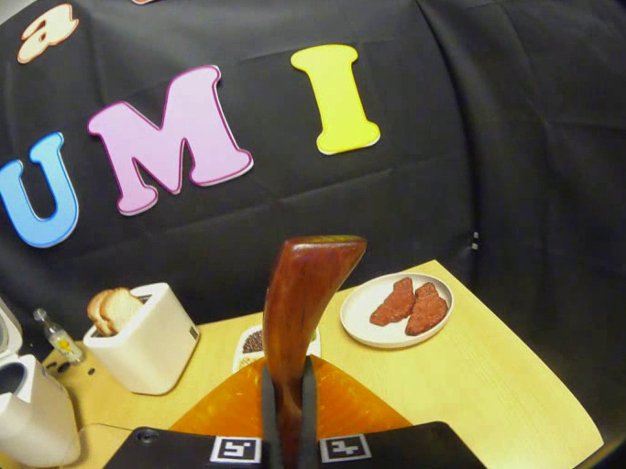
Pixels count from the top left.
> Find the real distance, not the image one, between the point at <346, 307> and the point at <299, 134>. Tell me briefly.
I get 42.7 cm.
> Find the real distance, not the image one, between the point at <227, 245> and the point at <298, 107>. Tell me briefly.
I get 40.1 cm.
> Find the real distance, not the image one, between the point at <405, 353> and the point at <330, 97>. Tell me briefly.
I get 60.1 cm.
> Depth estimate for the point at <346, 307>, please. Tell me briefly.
It's about 51.4 cm away.
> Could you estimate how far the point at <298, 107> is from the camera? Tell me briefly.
I'd estimate 60.1 cm.
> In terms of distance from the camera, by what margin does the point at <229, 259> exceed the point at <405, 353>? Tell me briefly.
The point at <229, 259> is farther by 29.6 cm.
